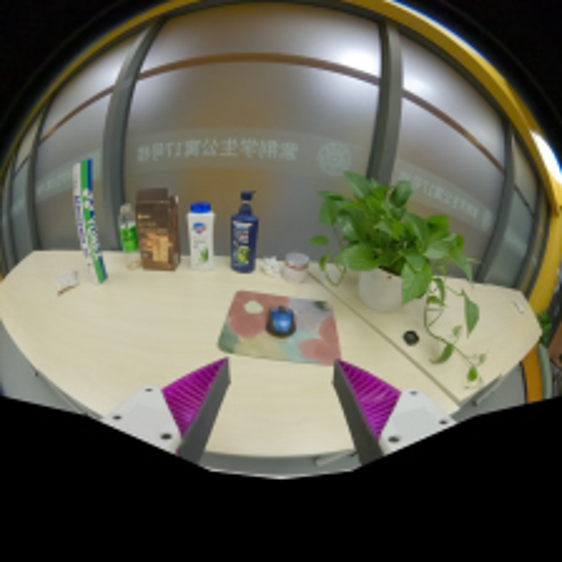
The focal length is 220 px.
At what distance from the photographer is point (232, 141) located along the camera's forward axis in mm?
609

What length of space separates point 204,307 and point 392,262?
1.505ft

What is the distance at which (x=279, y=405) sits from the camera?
1.082ft

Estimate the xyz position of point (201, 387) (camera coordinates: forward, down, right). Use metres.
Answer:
(0.115, 0.065, -0.048)

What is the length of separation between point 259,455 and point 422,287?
40.7cm

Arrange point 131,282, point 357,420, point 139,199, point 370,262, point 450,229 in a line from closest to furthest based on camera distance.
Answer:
point 357,420 < point 370,262 < point 139,199 < point 131,282 < point 450,229

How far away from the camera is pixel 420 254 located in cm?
41.7

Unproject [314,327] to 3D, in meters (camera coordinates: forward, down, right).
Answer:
(0.501, 0.110, 0.078)

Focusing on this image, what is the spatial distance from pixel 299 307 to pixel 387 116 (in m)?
0.677

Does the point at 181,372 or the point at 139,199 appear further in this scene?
the point at 139,199

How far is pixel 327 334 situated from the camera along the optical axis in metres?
0.484

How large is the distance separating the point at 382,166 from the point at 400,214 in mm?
237

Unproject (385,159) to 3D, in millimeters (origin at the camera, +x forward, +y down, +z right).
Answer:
(581, -397, 340)

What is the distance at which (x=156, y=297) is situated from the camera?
511mm

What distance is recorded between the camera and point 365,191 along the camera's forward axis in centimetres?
47.1

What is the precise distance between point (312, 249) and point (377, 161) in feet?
1.375

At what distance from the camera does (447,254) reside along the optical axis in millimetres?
413

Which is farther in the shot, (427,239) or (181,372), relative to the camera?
(427,239)

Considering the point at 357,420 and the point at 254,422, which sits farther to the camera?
the point at 254,422

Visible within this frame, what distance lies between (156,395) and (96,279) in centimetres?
65.4

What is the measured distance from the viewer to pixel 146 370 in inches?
13.12

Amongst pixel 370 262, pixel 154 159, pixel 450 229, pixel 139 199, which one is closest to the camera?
pixel 370 262

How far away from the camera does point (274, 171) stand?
26.66 inches
